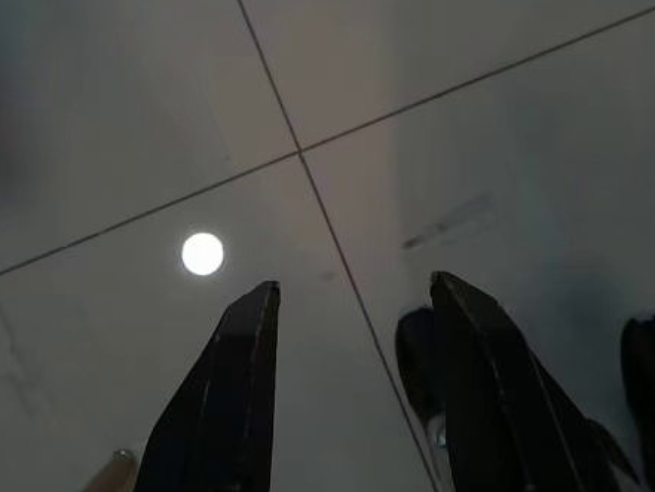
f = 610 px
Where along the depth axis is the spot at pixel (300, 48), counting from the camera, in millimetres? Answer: The range from the camera to the spot at pixel (300, 48) is 661 mm.
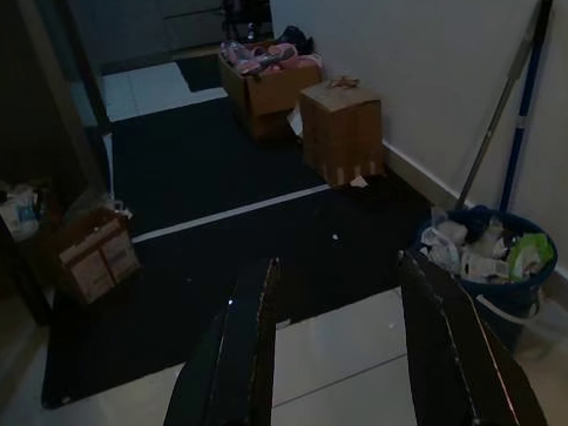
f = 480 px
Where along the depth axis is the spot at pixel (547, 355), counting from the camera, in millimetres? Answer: The range from the camera to the spot at pixel (547, 355) is 1095 mm.
